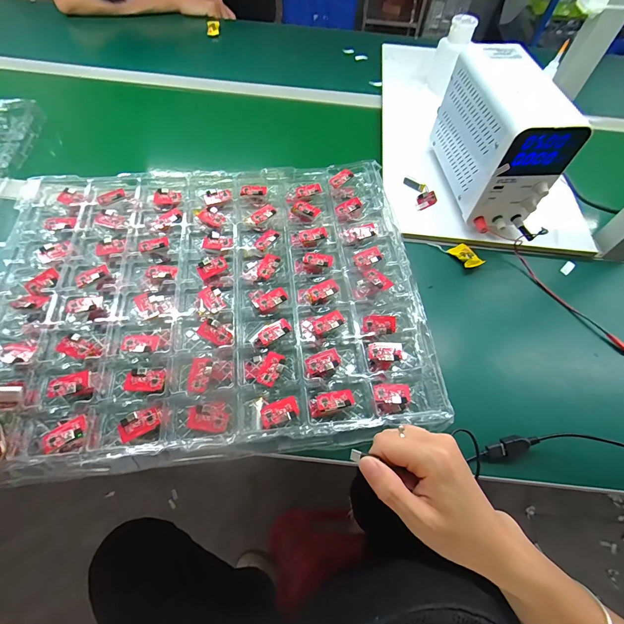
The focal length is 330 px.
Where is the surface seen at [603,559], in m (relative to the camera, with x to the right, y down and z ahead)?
(0.790, 0.670, 0.904)

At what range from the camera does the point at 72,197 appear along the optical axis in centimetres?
45.5

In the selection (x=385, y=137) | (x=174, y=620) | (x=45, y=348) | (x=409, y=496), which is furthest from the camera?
(x=385, y=137)

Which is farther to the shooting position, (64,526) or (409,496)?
(64,526)

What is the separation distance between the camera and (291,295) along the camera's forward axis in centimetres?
40.3

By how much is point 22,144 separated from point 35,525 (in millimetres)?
952

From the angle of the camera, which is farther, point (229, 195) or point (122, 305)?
point (229, 195)

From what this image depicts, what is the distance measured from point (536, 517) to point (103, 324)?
3.894ft

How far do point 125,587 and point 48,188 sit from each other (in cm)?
55.2

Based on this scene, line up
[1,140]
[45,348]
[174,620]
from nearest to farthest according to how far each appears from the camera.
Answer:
1. [45,348]
2. [174,620]
3. [1,140]

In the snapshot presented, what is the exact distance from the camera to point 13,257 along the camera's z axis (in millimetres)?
401

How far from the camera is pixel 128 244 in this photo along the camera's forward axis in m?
0.427

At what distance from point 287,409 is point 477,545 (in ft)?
0.585

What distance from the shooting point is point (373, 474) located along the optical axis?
8.69 inches

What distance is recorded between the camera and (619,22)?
0.543 m

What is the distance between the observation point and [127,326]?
37.5cm

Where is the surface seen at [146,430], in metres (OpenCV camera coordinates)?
(-0.155, 0.111, 0.312)

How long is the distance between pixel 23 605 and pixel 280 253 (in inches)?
43.53

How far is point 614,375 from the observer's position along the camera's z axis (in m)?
0.389

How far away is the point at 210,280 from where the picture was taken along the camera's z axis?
41.4 cm

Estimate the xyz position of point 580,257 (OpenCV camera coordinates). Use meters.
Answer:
(0.361, -0.073, 0.450)

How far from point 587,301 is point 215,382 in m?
0.527

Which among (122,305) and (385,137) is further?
(385,137)
